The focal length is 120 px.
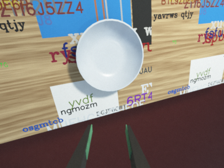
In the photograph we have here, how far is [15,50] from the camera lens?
0.220m

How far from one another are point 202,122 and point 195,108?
293 mm

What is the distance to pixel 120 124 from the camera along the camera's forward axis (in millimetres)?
1104

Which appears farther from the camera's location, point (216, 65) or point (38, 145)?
point (38, 145)

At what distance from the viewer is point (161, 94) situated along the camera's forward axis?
0.354 metres

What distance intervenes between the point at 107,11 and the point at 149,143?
1403 mm

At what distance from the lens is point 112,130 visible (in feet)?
3.608

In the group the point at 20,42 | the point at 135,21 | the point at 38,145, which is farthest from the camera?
the point at 38,145

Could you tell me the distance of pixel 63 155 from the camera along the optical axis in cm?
101.5

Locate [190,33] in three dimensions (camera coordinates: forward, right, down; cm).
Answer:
(32.6, 22.3, -14.3)

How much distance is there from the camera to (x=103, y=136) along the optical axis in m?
1.084

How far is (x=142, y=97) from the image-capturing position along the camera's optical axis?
0.338 meters

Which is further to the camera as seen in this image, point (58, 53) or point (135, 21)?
point (135, 21)

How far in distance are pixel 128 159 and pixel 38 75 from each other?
4.512 feet

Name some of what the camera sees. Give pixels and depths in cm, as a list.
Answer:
- bowl (109, 54): 27.1 cm

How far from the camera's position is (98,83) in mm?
261

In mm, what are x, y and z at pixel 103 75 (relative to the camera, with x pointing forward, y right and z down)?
(276, -21, -21)

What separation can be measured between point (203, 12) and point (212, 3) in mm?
37
